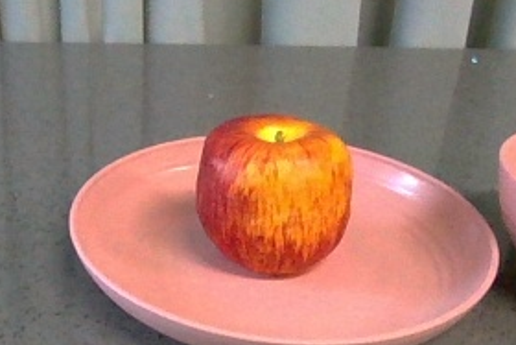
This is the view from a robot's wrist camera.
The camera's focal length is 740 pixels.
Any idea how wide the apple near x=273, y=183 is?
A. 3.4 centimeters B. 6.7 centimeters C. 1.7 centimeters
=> B
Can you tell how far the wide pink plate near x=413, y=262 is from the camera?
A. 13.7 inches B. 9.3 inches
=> A
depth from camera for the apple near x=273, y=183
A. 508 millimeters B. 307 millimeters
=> B
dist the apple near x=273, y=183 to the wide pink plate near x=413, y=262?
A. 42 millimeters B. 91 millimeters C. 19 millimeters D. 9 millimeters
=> B
